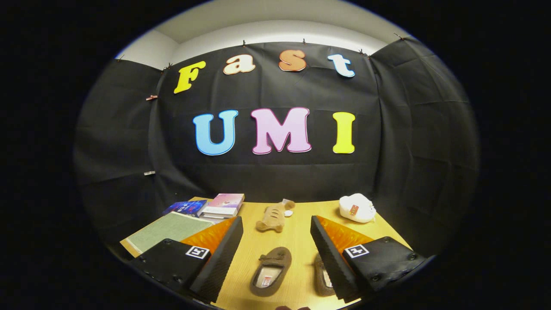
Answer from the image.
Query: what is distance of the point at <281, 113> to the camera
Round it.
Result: 82 cm
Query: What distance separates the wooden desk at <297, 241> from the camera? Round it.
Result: 45 cm
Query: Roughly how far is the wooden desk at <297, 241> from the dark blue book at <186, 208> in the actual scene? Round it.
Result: 59 cm
